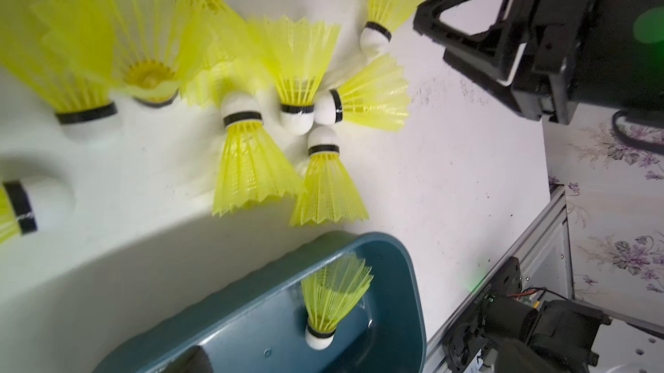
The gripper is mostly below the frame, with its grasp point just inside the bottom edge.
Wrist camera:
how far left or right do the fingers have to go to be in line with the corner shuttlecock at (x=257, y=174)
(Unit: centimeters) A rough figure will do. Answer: left 6
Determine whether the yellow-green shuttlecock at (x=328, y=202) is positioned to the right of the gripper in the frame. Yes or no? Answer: No
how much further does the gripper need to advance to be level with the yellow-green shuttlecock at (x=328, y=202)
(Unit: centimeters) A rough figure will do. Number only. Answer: 13
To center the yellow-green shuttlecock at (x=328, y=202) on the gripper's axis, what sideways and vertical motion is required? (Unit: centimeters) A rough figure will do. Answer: left 2, down 2
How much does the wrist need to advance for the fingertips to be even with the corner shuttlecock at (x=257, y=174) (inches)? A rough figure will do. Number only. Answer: 4
